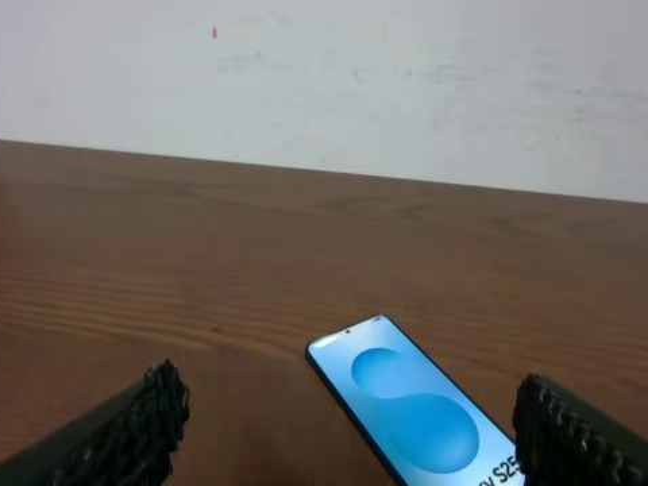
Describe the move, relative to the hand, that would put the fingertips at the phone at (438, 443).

Right 2.1 inches, down 5.9 inches, forward 4.4 inches

